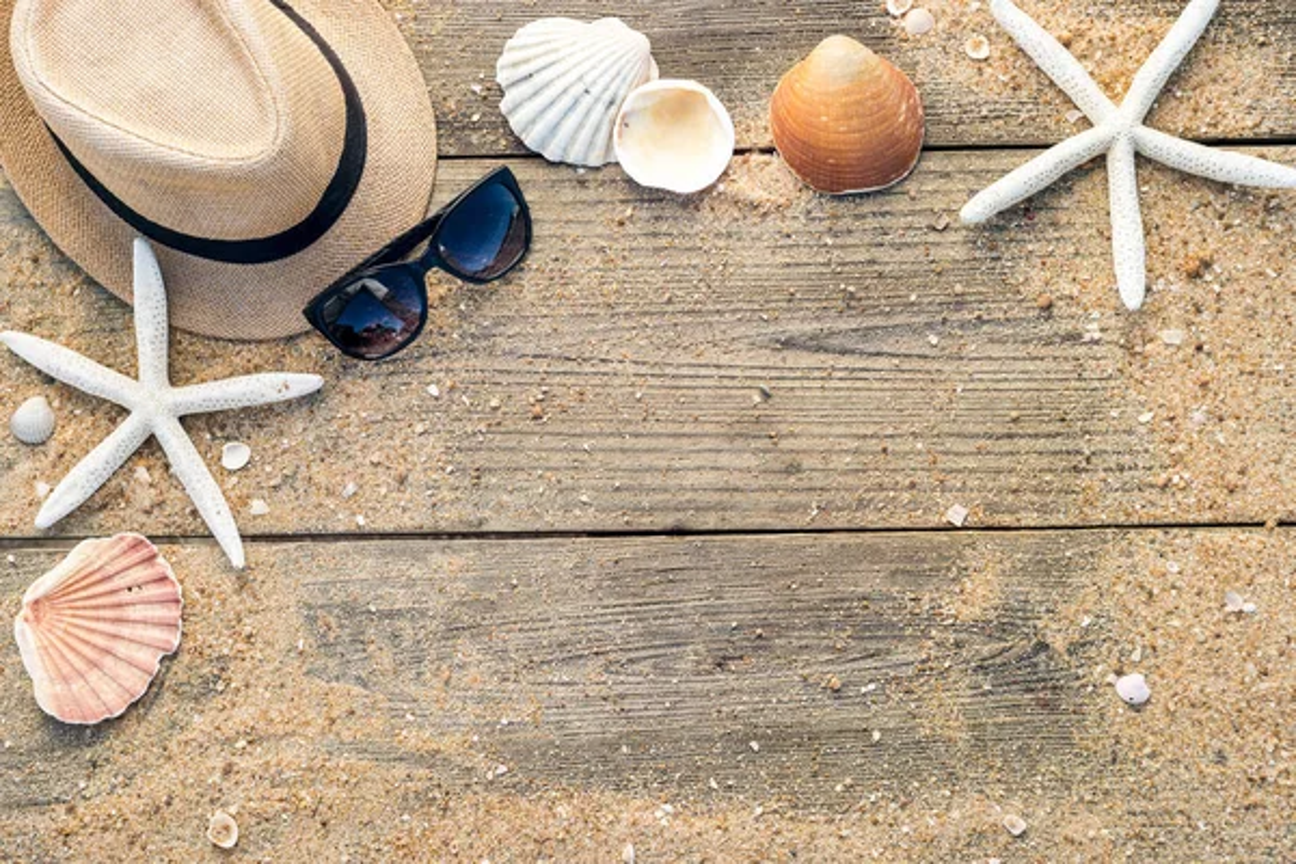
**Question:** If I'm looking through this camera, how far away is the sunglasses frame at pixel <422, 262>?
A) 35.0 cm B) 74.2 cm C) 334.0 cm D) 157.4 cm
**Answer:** B

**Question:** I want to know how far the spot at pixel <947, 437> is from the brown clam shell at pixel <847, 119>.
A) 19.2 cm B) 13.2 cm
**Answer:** A

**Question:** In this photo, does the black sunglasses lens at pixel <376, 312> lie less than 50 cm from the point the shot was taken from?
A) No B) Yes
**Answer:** A

